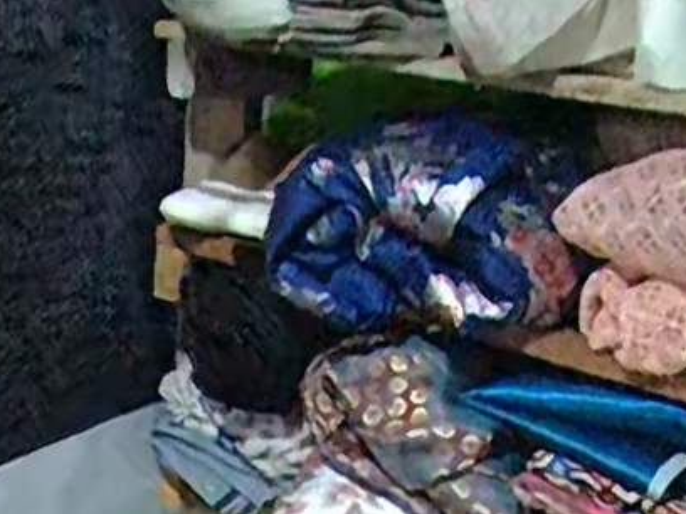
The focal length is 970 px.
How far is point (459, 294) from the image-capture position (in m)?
0.826

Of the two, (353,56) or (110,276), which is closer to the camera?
(353,56)

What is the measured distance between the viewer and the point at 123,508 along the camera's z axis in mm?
1192

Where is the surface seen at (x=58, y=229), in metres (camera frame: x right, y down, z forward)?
(-0.299, -0.029, 1.027)

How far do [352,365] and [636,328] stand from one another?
0.249 meters

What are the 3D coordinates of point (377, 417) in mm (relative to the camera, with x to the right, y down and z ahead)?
(30, 140, 850)

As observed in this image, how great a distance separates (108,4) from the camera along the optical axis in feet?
3.345

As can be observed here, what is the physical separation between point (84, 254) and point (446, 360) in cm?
43.3

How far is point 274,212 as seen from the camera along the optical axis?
0.895 m

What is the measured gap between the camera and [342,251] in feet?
2.742

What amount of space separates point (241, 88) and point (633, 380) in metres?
0.469

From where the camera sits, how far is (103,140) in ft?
3.446

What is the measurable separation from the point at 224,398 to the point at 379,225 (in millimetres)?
286

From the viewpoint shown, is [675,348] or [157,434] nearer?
[675,348]

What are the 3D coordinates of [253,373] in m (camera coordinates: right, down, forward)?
(-0.091, 0.118, 0.981)

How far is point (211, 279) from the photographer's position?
0.989m

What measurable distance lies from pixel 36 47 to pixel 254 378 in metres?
0.394

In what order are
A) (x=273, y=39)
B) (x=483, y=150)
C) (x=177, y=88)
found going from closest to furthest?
1. (x=483, y=150)
2. (x=273, y=39)
3. (x=177, y=88)

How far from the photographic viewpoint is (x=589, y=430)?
2.646ft

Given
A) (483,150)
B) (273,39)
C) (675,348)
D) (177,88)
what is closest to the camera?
(675,348)

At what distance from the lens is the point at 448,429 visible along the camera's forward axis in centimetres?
83.4

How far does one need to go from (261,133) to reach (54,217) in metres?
0.236
